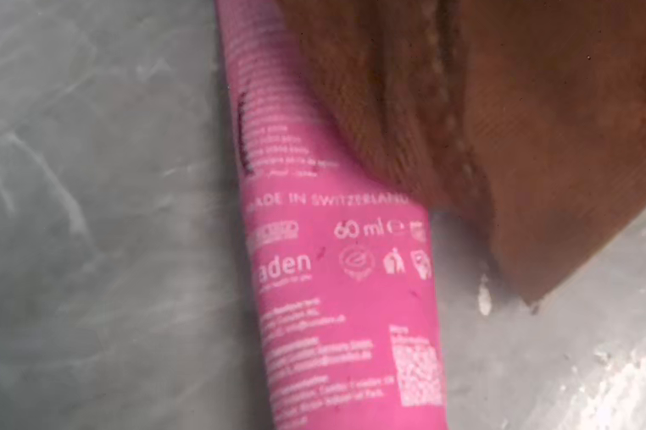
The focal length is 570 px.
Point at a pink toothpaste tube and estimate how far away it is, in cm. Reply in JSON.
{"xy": [339, 239], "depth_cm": 10.3}
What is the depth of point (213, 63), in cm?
13.2
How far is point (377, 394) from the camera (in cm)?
9.7
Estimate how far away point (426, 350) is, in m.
0.105
